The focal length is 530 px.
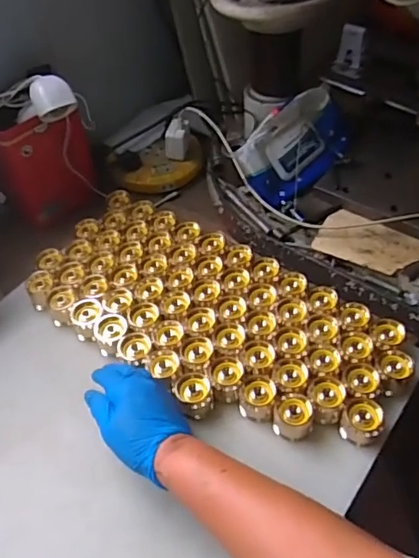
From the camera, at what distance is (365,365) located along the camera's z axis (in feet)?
1.941

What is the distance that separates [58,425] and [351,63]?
88.7 cm

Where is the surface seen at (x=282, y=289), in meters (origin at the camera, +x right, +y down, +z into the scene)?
(0.092, 0.013, 0.676)

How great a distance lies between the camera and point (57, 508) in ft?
1.754

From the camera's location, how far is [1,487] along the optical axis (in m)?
0.553

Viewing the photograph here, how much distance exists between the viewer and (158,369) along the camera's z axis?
0.614m

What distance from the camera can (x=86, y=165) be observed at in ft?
2.656

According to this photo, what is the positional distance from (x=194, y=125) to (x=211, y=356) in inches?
18.53

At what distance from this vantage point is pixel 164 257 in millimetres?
725

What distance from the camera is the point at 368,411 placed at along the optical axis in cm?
56.0

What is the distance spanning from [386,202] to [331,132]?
0.493ft

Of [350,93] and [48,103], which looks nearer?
[48,103]

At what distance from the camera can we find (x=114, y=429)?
515 millimetres

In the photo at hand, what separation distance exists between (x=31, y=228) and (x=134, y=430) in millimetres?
443

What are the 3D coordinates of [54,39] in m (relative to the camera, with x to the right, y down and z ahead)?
(-0.232, -0.360, 0.779)

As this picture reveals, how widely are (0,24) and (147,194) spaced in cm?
31.7

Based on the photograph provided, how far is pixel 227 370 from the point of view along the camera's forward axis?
1.972 feet

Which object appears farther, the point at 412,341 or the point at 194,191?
the point at 194,191

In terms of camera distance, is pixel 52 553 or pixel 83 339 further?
pixel 83 339

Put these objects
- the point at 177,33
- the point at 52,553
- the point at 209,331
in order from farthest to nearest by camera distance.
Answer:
the point at 177,33, the point at 209,331, the point at 52,553

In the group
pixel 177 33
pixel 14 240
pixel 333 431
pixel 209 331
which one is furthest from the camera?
pixel 177 33

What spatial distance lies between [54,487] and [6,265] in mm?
358

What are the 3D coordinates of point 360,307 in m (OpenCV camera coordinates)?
(0.180, 0.033, 0.641)
